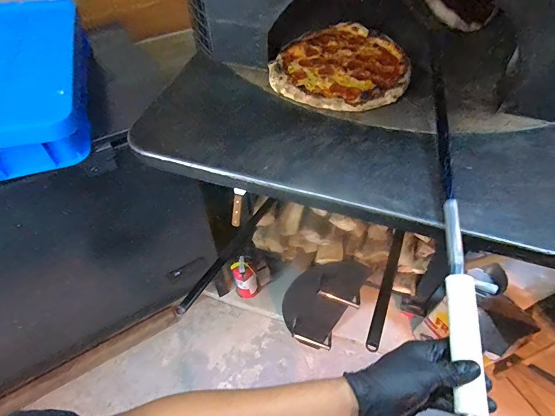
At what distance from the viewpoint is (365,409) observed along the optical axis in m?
0.368

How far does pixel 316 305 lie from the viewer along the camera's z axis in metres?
1.444

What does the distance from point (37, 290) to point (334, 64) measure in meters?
1.077

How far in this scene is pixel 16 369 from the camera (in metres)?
1.167

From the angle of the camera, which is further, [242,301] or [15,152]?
[242,301]

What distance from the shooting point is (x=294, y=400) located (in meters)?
0.382

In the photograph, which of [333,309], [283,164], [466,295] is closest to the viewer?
[466,295]

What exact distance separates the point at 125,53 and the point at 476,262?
142.2 cm

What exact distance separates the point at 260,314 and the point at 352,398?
4.174 feet

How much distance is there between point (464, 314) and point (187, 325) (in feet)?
4.522

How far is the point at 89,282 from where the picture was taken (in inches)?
45.91

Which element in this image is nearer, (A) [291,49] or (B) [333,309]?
(A) [291,49]

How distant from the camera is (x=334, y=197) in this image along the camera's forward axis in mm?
541

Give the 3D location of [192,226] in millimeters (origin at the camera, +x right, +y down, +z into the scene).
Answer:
(-301, 66, 1252)

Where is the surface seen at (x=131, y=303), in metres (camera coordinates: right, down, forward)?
(-0.534, 0.348, 1.290)

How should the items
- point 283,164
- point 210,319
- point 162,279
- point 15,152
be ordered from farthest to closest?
point 210,319
point 162,279
point 15,152
point 283,164

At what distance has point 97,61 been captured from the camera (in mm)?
1196

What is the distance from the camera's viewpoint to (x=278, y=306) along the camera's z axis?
1.590 m

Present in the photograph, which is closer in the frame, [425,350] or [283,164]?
[425,350]

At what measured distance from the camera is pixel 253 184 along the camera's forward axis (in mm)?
575

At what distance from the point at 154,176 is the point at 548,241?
93.7 cm

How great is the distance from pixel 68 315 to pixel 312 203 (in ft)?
3.463

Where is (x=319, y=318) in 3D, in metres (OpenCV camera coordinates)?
(0.174, 0.453, 1.452)
